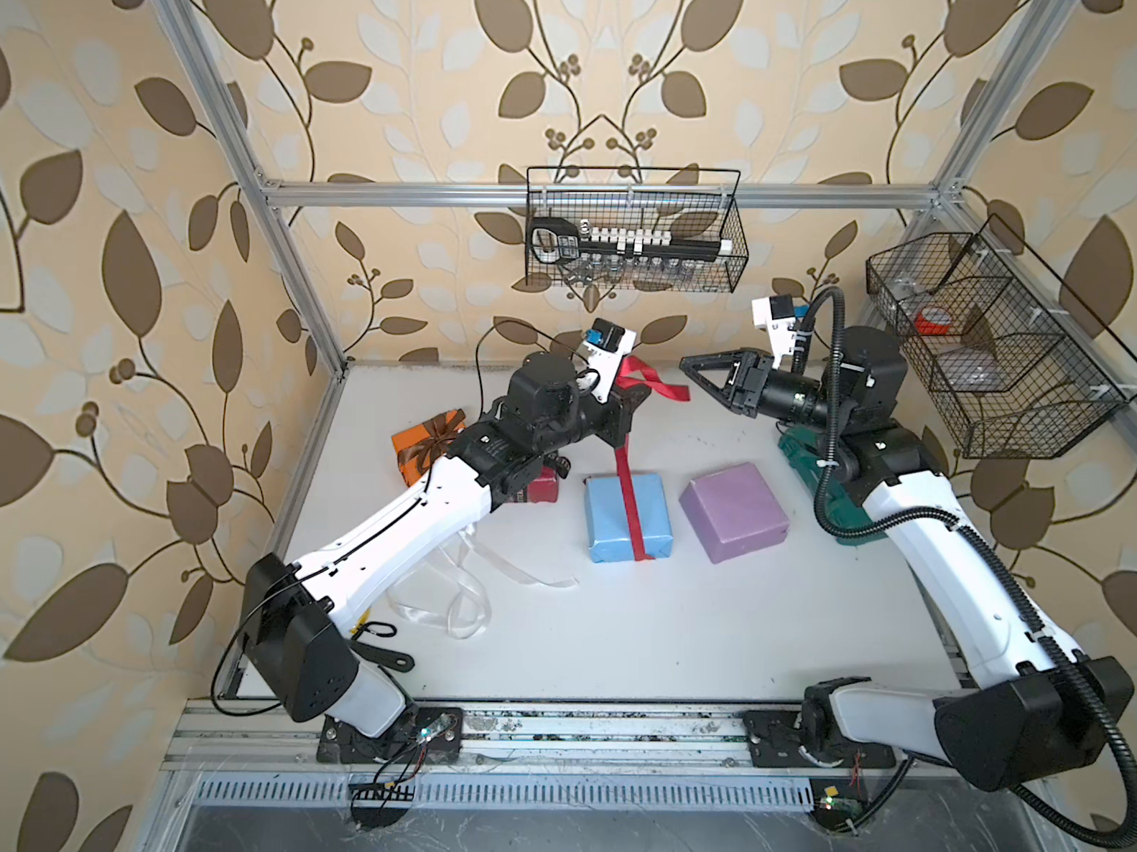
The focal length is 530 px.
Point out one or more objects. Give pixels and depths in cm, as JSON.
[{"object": "purple gift box", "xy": [732, 511], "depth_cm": 89.9}, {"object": "white satin ribbon", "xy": [467, 609], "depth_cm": 87.0}]
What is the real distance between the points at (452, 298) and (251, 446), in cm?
47.8
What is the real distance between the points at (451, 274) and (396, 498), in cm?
68.6
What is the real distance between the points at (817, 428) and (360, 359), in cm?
103.0
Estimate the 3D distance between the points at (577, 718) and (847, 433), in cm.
55.7
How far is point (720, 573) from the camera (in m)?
0.916
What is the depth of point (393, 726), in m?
0.645
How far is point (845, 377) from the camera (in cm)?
53.2
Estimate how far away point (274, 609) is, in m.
0.462
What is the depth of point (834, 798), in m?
0.718
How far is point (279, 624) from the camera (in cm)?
46.1
